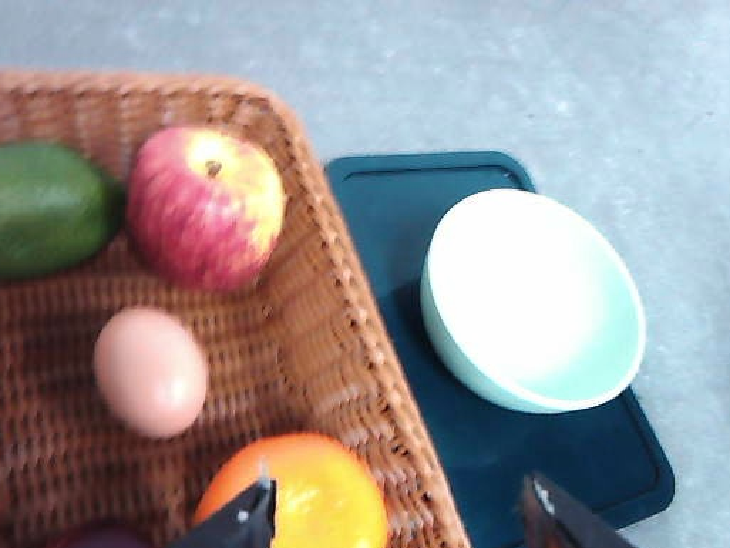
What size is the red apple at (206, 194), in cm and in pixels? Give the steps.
Actual size ≈ 7.6 cm
Edges: (195, 288), (214, 129)
Size in pixels = sqrt((214 - 195)^2 + (288 - 129)^2) = 160 px
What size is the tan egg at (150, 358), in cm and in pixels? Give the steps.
Actual size ≈ 5.6 cm
Edges: (150, 309), (150, 436)
Size in pixels = 436 - 309 = 127 px
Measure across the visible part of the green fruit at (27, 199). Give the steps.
Actual size ≈ 5.7 cm
Edges: (27, 143), (27, 276)
Size in pixels = 276 - 143 = 133 px
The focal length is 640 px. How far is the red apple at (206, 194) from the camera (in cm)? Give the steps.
Depth = focal length * actual size / size in pixels = 640 * 7.6 / 160 = 30.4 cm
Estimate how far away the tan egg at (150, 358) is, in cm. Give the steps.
Depth = focal length * actual size / size in pixels = 640 * 5.6 / 127 = 28.2 cm
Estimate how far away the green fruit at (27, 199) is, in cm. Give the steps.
Depth = focal length * actual size / size in pixels = 640 * 5.7 / 133 = 27.4 cm
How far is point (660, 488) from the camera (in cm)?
40.8
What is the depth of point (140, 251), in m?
0.305
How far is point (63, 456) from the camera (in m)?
0.282
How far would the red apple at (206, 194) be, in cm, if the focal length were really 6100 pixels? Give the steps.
Depth = focal length * actual size / size in pixels = 6100 * 7.6 / 160 = 289.8 cm
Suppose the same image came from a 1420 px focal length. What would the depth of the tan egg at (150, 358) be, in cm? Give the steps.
Depth = focal length * actual size / size in pixels = 1420 * 5.6 / 127 = 62.6 cm
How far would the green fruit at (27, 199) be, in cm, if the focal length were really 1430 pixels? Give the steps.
Depth = focal length * actual size / size in pixels = 1430 * 5.7 / 133 = 61.3 cm
